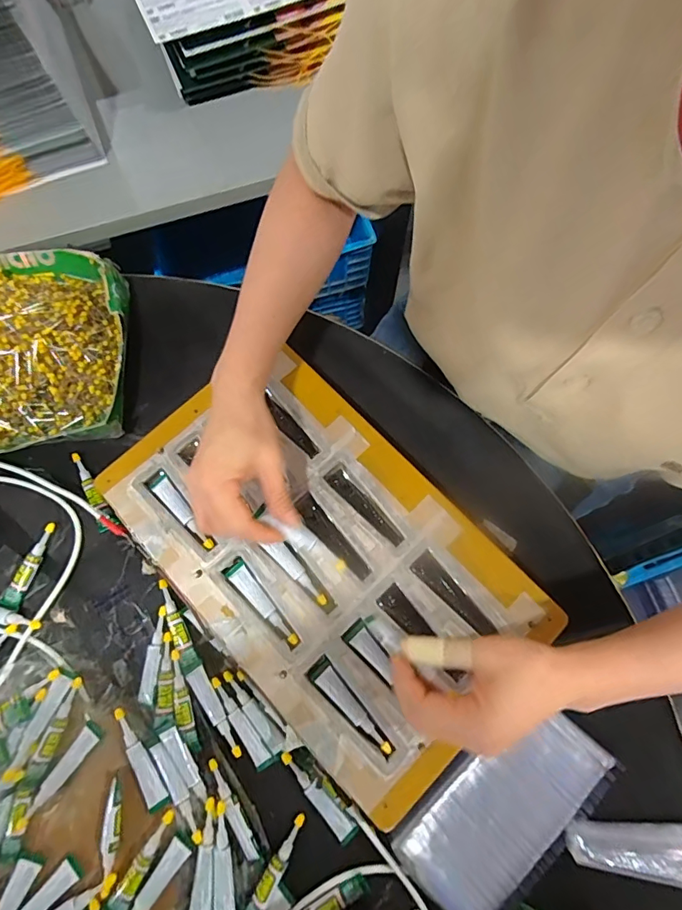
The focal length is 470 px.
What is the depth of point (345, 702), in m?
0.380
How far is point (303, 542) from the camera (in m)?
0.367
